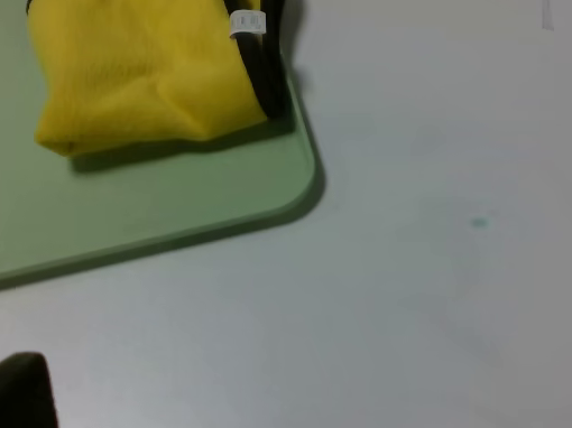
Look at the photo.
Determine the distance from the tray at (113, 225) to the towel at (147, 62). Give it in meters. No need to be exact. My estimate is 0.10 meters.
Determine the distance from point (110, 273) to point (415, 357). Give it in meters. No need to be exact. My estimate is 0.19 meters.
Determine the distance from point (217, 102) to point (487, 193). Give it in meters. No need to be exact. My estimate is 0.17 meters.
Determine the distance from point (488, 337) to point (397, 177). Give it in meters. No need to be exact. My estimate is 0.12 meters.
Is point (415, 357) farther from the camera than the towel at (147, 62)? No.
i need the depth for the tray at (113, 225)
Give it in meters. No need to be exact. I'd estimate 0.43 meters.
